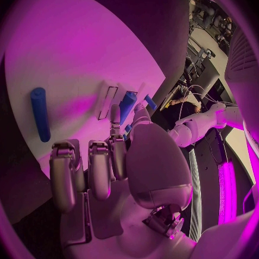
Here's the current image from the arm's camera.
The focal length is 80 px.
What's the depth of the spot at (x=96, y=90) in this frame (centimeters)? Somewhere near 10.0 cm.
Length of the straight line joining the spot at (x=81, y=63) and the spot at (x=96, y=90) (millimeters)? roughly 40 mm
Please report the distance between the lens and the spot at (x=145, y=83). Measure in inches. 7.4 in or so.
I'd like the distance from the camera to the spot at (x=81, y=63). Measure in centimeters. Looks like 6.1 cm.
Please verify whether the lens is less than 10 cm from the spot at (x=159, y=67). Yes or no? no
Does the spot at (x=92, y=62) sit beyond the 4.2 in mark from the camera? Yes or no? no
